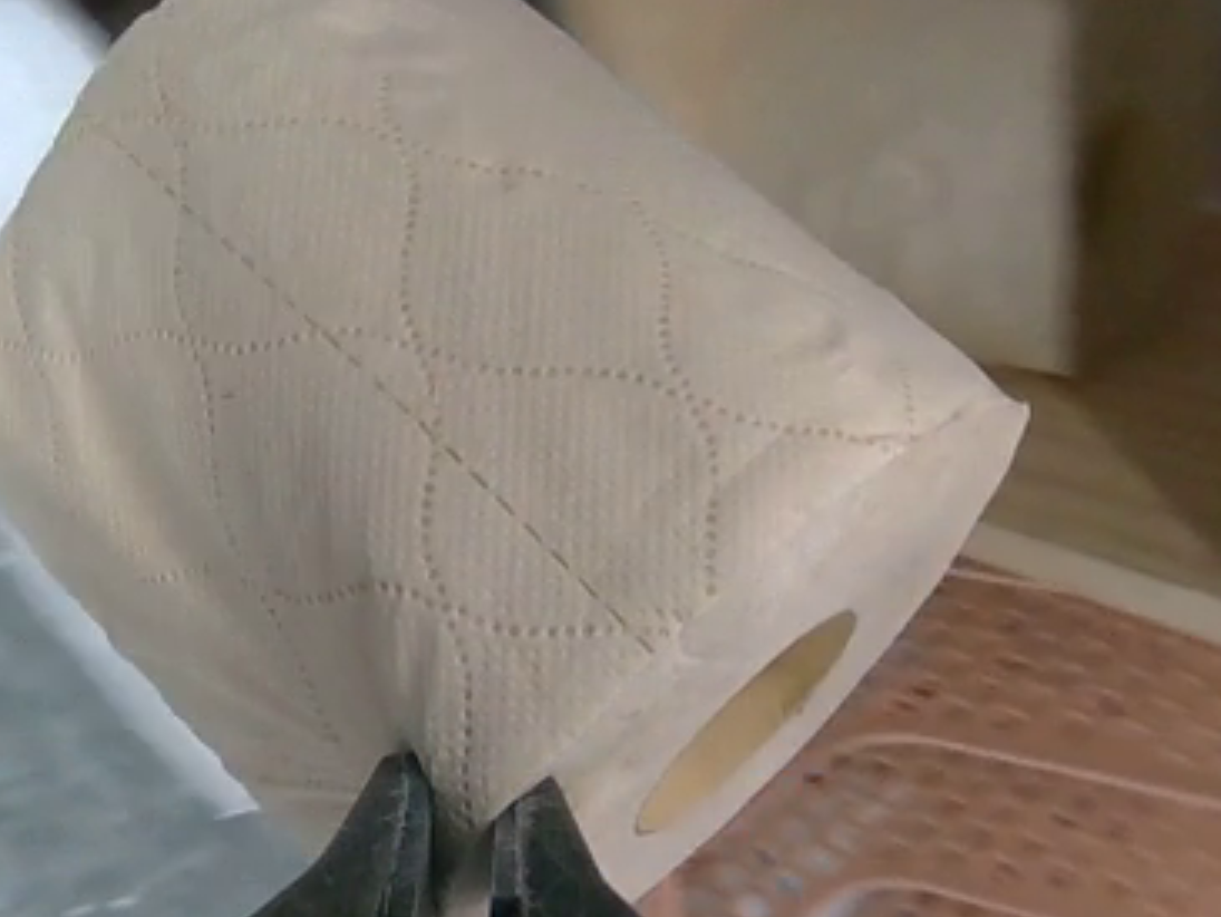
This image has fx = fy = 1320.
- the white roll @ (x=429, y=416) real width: 12 cm
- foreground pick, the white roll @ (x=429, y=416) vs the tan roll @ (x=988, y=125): the white roll
